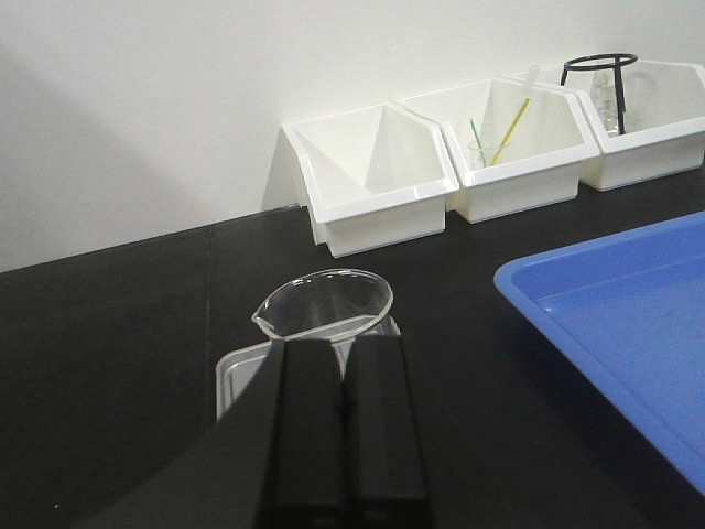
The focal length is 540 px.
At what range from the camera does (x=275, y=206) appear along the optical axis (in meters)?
0.767

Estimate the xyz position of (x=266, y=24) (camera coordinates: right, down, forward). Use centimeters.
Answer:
(-9.5, -27.2, 67.9)

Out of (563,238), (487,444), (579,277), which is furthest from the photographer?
(563,238)

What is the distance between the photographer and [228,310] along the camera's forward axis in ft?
1.723

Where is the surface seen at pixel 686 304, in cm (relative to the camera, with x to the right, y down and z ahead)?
(25.7, 4.6, 40.9)

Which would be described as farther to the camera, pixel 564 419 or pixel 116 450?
pixel 116 450

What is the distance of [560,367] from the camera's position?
37.2 cm

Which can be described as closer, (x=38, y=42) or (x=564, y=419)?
(x=564, y=419)

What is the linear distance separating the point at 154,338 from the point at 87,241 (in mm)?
300

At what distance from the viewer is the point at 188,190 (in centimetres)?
73.5

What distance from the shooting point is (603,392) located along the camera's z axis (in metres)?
0.304

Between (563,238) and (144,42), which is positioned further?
(144,42)

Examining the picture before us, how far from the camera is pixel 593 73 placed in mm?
654

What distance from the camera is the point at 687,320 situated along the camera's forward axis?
0.393m

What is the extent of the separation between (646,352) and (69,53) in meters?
0.667

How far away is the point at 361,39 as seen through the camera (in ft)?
2.330

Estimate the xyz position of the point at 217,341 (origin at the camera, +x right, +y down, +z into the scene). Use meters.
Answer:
(-0.110, 0.087, 0.478)

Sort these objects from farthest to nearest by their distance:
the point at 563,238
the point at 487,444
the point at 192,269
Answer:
the point at 192,269
the point at 563,238
the point at 487,444

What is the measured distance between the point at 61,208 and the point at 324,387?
71.4cm

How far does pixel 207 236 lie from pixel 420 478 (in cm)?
66.4

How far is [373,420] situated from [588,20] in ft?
2.724

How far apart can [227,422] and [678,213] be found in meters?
0.583

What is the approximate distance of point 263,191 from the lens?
29.79 inches
